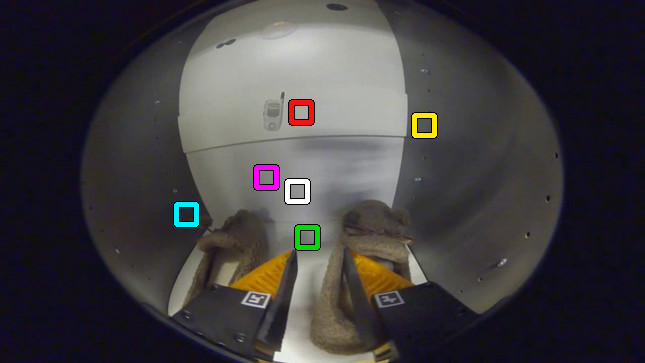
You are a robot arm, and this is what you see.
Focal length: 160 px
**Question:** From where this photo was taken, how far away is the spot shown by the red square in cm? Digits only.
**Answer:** 18.2

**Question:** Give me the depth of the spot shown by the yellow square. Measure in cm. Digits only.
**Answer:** 14.2

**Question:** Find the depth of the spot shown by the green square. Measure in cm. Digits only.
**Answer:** 23.1

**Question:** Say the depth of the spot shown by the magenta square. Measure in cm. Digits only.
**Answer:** 22.8

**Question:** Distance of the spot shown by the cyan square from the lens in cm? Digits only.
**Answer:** 19.5

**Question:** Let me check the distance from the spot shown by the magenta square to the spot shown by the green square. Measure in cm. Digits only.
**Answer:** 11.6

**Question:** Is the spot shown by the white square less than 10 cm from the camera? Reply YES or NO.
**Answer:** NO

